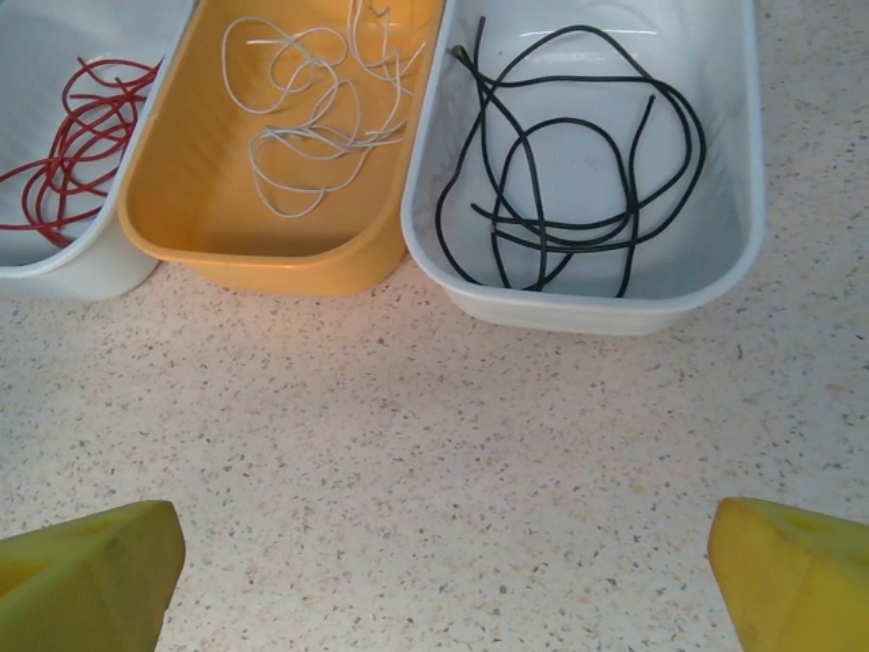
To bring the fingertips to the white plastic tray at (695, 44), the gripper must move 15.5 centimeters to the right, 8.7 centimeters up and 29.8 centimeters forward.
Moving straight along its axis, the tool tip reaches the level of the orange bin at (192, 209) after 26.8 centimeters.
Centering the tool tip on the orange bin calls for a sideways translation of 15.9 centimeters to the left.
